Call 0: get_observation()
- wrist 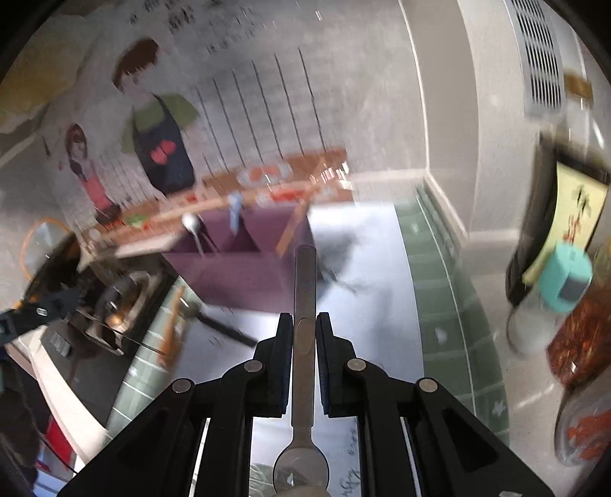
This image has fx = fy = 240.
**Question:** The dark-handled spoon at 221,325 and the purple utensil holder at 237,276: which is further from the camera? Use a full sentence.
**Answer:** Between the dark-handled spoon at 221,325 and the purple utensil holder at 237,276, the object deeper in the scene is the dark-handled spoon.

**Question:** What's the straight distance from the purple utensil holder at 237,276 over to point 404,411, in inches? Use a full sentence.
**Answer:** The real-world distance between the purple utensil holder at 237,276 and point 404,411 is approximately 8.6 inches.

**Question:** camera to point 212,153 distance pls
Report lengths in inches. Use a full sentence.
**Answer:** Measured from the camera, point 212,153 is 16.5 inches away.

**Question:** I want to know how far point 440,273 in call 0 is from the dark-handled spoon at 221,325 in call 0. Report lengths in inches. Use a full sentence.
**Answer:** The direct distance between point 440,273 in call 0 and the dark-handled spoon at 221,325 in call 0 works out to 11.7 inches.

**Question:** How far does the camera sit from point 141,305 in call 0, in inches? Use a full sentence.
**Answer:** The range from the camera to point 141,305 in call 0 is 14.0 inches.

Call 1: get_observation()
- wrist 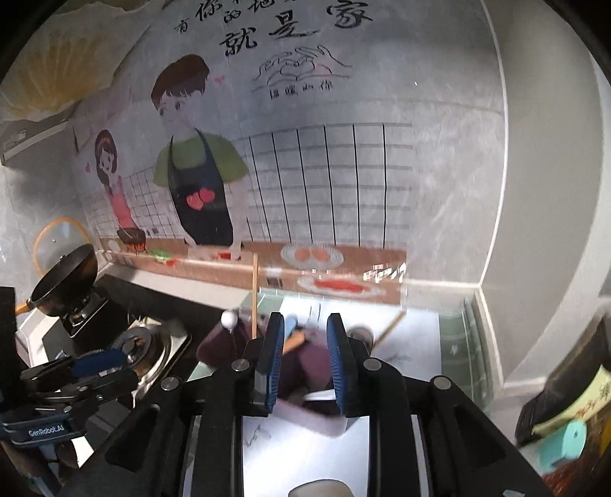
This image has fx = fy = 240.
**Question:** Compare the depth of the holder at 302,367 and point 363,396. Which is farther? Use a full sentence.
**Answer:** Comparing how far the holder at 302,367 and point 363,396 are from the camera, the farther is the holder at 302,367.

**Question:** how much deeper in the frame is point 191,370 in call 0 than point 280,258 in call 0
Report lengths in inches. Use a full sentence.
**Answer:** The difference in camera distance, point 191,370 in call 0 minus point 280,258 in call 0, is 1.5 inches.

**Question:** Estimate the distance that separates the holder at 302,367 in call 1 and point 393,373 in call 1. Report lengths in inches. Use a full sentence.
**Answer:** The segment joining the holder at 302,367 in call 1 and point 393,373 in call 1 has a length of 8.7 inches.

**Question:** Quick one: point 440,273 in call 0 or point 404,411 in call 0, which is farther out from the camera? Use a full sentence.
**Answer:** Between point 440,273 in call 0 and point 404,411 in call 0, the one that lies farther from the camera is point 440,273 in call 0.

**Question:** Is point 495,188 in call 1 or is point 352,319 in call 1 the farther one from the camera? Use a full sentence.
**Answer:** Of point 495,188 in call 1 and point 352,319 in call 1, the more distant from the viewpoint is point 352,319 in call 1.

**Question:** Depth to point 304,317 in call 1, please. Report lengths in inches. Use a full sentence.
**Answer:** Seen from the camera, point 304,317 in call 1 lies at a depth of 16.6 inches.

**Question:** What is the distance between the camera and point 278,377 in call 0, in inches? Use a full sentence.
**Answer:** Measured from the camera, point 278,377 in call 0 is 2.9 inches away.

